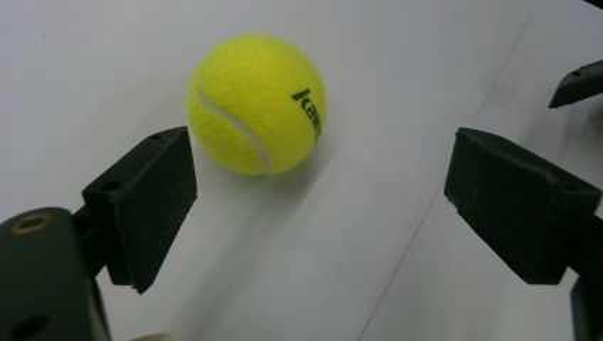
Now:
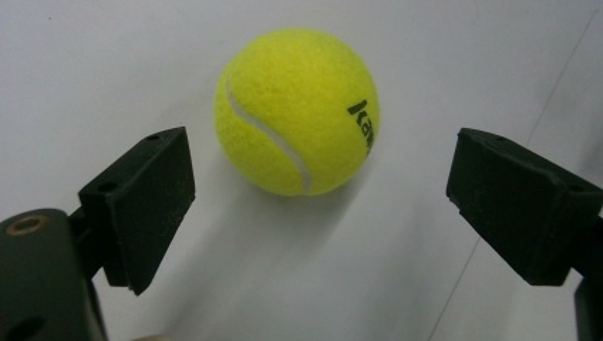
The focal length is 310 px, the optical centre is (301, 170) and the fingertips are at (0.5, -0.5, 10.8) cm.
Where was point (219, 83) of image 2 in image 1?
[190, 81]
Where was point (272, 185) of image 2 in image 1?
[236, 164]
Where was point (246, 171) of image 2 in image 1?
[214, 152]
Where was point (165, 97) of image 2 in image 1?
[149, 99]
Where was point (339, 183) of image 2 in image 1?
[295, 162]
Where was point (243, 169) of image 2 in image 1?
[211, 151]
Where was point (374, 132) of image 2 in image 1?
[320, 117]
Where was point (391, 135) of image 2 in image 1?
[347, 125]
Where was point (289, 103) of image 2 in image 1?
[243, 92]
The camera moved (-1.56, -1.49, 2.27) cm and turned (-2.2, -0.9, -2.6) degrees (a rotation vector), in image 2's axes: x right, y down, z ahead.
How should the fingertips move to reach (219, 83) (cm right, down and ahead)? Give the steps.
Match in image 1: (190, 81)
Lens distortion: small, but the shift is too small to rely on once the turn is undone
Depth ≈ 11.5 cm
Right of the camera = (x - centre x) × depth / focal length = (219 - 301) × 11.5 / 310 = -3.0 cm
Down from the camera = (y - centre y) × depth / focal length = (83 - 170) × 11.5 / 310 = -3.2 cm
From the fingertips = (right, down, depth) - fingertips = (-3.0, -3.2, 11.5) - (0.5, -0.5, 10.8) = (-3.5, -2.7, 0.7) cm
Is that point where the fingertips would close? no
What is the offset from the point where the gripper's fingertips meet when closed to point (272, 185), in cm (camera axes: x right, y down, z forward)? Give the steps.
Match in image 1: (236, 164)
Lens distortion: small
With the camera's turn undone = (236, 164) rotated by (2.2, 0.9, 2.6) degrees = (242, 149)
Shift in y = 149 - 185 = -36 px
Pixels from centre = 149 - 170 = -21 px
Depth = (focal length × move down - pixels from centre × move ahead) / shift = (310 × (-1.49) - (-21) × 2.27) / (-36) = (-461.9 - (-47.67)) / (-36) = -414.23 / (-36) = 11.5 cm
Right of the camera = (x - centre x) × depth / focal length = (272 - 301) × 11.5 / 310 = -1.1 cm
Down from the camera = (y - centre y) × depth / focal length = (185 - 170) × 11.5 / 310 = 0.6 cm
From the fingertips = (right, down, depth) - fingertips = (-1.1, 0.6, 11.5) - (0.5, -0.5, 10.8) = (-1.6, 1.1, 0.7) cm
Is that point where the fingertips would close? maybe
